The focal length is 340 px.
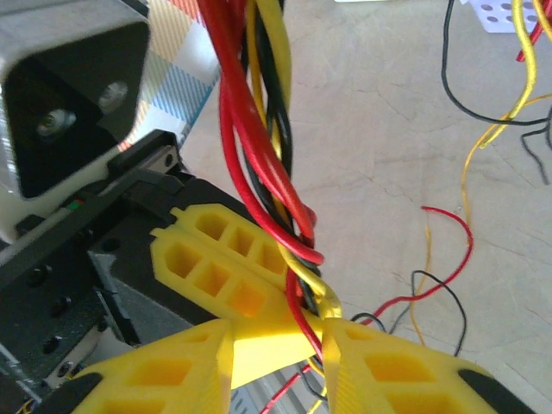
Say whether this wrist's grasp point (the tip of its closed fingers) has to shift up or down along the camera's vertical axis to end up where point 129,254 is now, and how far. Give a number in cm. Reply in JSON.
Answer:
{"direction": "up", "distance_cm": 2.1}

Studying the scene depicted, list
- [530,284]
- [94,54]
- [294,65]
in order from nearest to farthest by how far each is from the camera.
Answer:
[94,54] → [530,284] → [294,65]

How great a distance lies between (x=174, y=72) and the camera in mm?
646

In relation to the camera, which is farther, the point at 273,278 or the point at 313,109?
the point at 313,109

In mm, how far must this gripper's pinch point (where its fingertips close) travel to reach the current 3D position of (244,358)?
17

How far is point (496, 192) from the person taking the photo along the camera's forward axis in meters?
0.26

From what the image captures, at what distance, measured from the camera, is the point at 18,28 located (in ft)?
0.20

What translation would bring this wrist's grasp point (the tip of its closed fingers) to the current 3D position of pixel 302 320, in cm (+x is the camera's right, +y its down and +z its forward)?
(0.8, -0.1, 1.0)

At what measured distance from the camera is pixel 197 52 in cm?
64.9

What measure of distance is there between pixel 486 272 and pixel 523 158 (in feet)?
0.30

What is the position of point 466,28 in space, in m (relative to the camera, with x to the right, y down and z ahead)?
(0.180, -0.167, 0.312)

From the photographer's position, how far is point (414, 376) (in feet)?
0.22

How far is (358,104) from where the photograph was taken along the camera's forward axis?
37.9 cm

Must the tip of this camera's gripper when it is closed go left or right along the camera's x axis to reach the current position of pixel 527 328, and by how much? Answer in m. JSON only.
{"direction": "right", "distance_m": 0.167}

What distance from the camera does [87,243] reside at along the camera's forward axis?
10.7cm

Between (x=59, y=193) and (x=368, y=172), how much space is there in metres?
0.29

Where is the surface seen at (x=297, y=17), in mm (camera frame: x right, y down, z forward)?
(38, -291, 514)

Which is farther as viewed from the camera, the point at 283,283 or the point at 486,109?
the point at 486,109

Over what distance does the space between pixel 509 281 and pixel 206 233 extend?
0.740 ft

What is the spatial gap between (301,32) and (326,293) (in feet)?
1.60

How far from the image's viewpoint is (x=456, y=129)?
0.957ft

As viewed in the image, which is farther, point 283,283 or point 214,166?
point 214,166

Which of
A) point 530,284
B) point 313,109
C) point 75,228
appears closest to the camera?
point 75,228

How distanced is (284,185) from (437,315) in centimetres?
24.3

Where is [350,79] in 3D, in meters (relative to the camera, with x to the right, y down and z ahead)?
(0.093, -0.151, 0.398)

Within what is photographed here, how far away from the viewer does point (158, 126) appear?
67.8 centimetres
